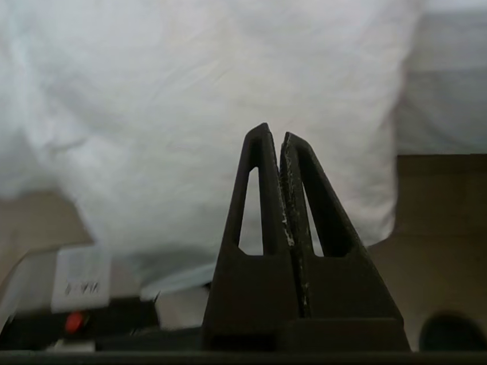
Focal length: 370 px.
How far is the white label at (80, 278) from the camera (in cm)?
59.7
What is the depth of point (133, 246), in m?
0.369
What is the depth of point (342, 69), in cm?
26.0
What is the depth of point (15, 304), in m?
0.619
